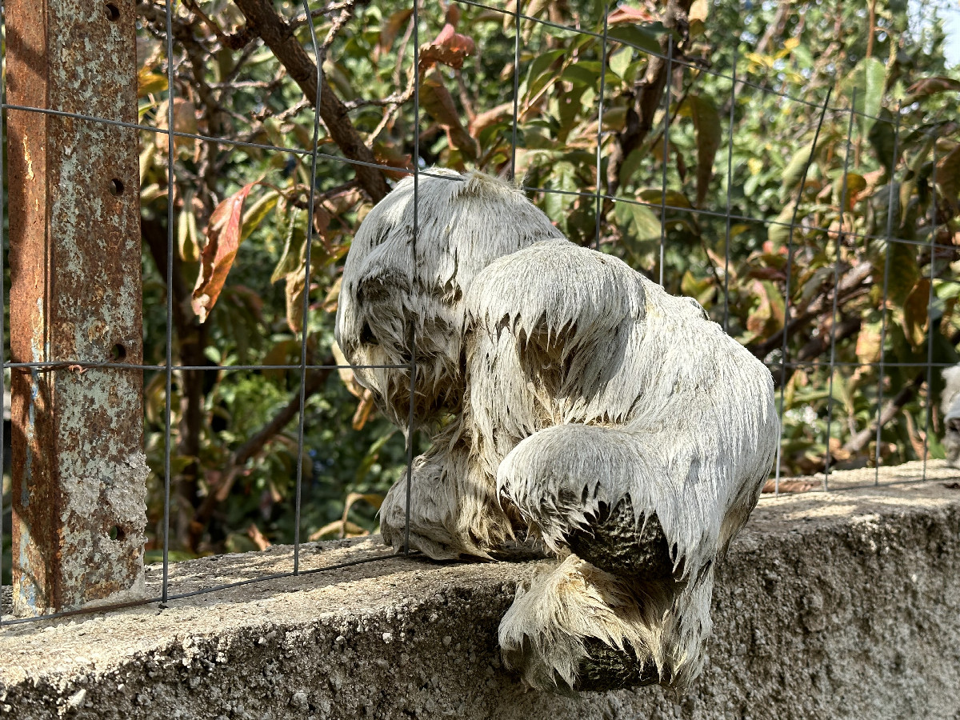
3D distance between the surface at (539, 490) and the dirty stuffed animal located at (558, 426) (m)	0.030
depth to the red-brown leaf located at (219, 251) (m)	0.685
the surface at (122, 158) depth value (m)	0.511
